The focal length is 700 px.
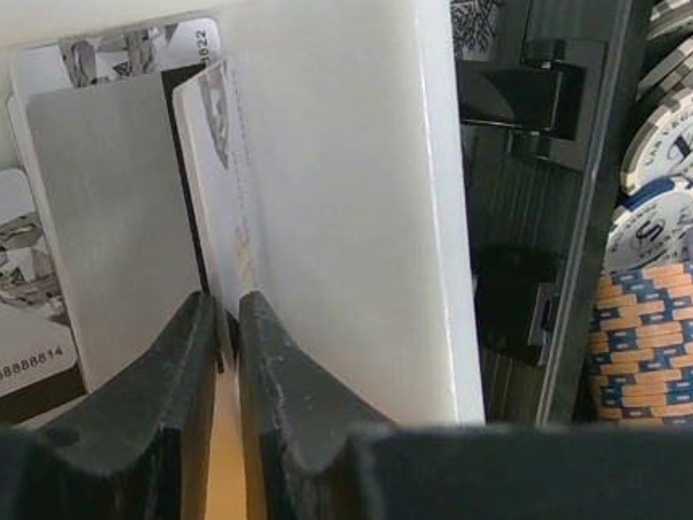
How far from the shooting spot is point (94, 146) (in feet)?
0.52

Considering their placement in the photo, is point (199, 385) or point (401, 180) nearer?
point (199, 385)

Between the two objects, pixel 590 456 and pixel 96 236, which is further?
pixel 96 236

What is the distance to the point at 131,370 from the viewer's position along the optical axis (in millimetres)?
97

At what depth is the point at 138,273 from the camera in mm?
174

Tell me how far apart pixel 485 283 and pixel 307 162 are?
8.8 cm

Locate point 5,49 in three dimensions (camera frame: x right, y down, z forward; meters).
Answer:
(-0.044, -0.028, 0.084)

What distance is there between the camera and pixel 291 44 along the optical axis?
0.15 metres

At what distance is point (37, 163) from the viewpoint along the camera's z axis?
15.3 centimetres

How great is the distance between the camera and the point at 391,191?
0.14 m

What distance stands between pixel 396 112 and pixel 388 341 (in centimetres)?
5.2

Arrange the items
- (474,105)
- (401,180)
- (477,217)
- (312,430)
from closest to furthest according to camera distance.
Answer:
1. (312,430)
2. (401,180)
3. (474,105)
4. (477,217)

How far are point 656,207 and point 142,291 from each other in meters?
0.16

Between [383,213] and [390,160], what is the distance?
0.039ft

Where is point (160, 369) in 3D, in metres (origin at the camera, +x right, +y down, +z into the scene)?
(-0.027, 0.016, 0.098)

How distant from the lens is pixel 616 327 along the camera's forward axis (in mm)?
230

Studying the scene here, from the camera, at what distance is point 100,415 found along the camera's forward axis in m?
0.08

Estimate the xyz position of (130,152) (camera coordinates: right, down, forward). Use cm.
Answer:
(-5.3, -2.6, 16.5)

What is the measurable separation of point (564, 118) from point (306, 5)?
96 millimetres

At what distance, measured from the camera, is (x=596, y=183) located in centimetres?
21.3

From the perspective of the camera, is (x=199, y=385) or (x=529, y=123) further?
(x=529, y=123)

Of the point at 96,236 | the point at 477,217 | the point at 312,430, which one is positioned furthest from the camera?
the point at 477,217
